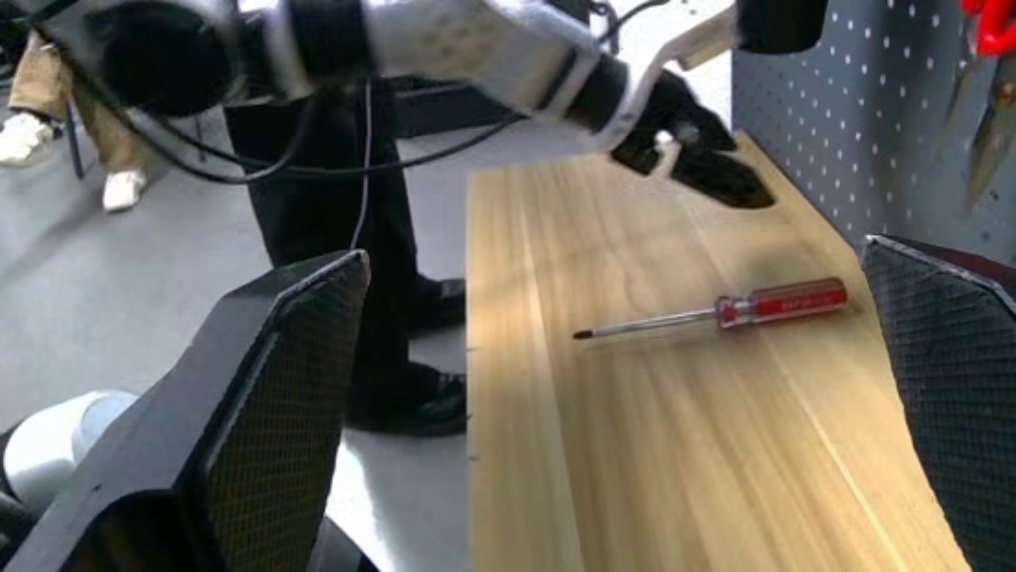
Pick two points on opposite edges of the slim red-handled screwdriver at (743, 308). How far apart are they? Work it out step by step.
Real span ≈ 17.3 cm
Opposite edges: (574, 337), (846, 292)
Apparent span = √((846 - 574)² + (337 - 292)²) = 276 px
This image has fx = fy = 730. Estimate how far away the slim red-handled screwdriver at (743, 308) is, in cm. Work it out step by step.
Distance from the camera = focal length · real span / apparent span = 730 · 17.3 / 276 = 45.8 cm
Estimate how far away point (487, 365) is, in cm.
44.3
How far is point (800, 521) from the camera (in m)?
0.324
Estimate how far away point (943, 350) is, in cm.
8.3
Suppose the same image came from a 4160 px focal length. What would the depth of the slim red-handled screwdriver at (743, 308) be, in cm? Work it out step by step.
Distance from the camera = focal length · real span / apparent span = 4160 · 17.3 / 276 = 260.8 cm
